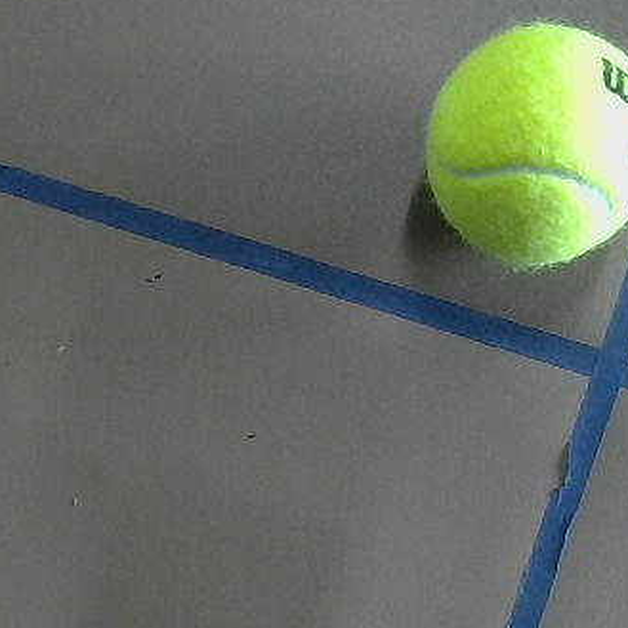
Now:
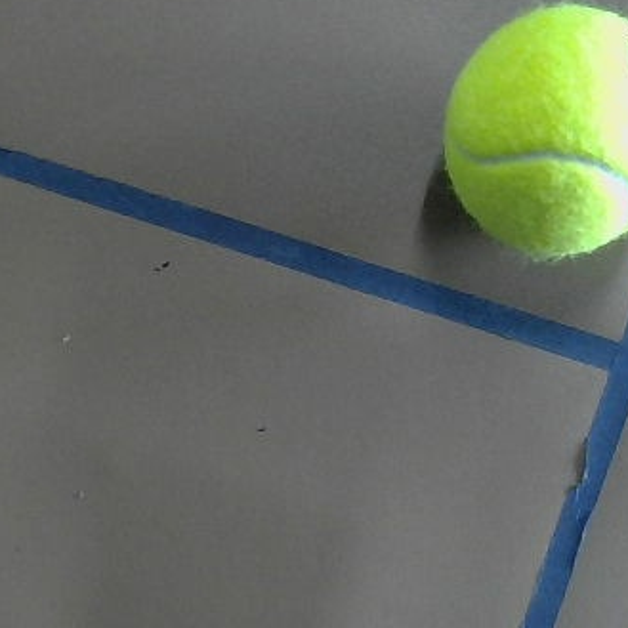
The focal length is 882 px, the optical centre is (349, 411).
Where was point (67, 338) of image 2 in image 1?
[62, 349]
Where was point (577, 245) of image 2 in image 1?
[554, 255]
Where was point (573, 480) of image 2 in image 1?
[556, 483]
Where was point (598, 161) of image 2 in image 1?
[572, 174]
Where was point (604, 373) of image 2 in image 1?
[584, 378]
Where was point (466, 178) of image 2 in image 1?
[447, 191]
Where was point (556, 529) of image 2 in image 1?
[540, 531]
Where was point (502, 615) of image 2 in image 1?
[488, 616]
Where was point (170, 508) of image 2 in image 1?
[164, 514]
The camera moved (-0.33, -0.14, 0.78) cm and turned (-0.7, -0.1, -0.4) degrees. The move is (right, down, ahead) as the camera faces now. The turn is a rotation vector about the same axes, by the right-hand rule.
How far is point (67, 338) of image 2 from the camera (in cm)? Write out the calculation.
In image 1: (62, 349)
Lens distortion: small
With the camera's turn undone = (62, 349) rotated by (0.7, 0.1, 0.4) degrees = (64, 336)
Disparity in x = 64 − 67 = -3 px, too small to triangulate
Depth by eye ≈ 30.6 cm
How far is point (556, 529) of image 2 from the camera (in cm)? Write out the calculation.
In image 1: (540, 531)
Lens distortion: small
With the camera's turn undone = (540, 531) rotated by (0.7, 0.1, 0.4) degrees = (541, 521)
Disparity in x = 541 − 556 = -15 px
Pixels from centre = 541 − 349 = 192 px
Depth = (focal length × move right − pixels from centre × move ahead) / disparity = (882 × (-0.33) − 192 × 0.78) / (-15) = (-291.06 − 149.76) / (-15) = -440.82 / (-15) = 29.4 cm
